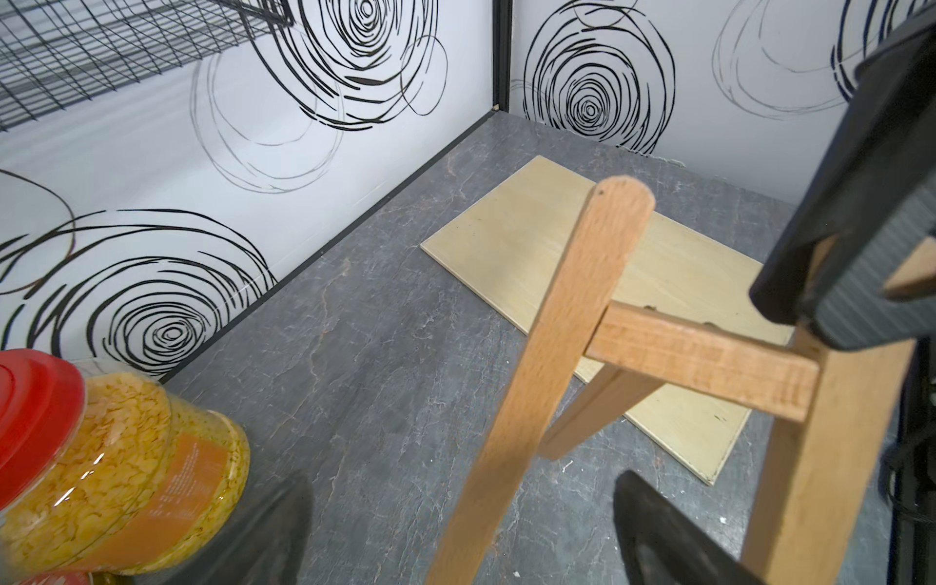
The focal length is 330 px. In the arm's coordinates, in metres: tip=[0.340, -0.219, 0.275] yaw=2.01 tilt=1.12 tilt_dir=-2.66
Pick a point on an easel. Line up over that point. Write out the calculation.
Easel: pixel (573, 303)
Going straight down, the gripper lands at: (475, 505)
Offset right in the image ≈ 0.037 m
Offset up in the image ≈ 0.046 m
Image right, in the arm's axes = (cos(yaw), sin(yaw)) = (cos(2.01), sin(2.01)) = (-0.425, 0.905)
Image up, in the arm's axes = (-sin(yaw), cos(yaw)) = (-0.905, -0.425)
Move = offset right × image right + offset up × image up = 0.037 × (-0.425, 0.905) + 0.046 × (-0.905, -0.425) = (-0.057, 0.014) m
Target = tip + move = (0.340, -0.219) + (-0.057, 0.014) = (0.283, -0.205) m
Distance to move = √((-0.057)² + 0.014²) = 0.059 m
Already lined up (within 0.02 m)? 0.059 ≥ 0.02, so no
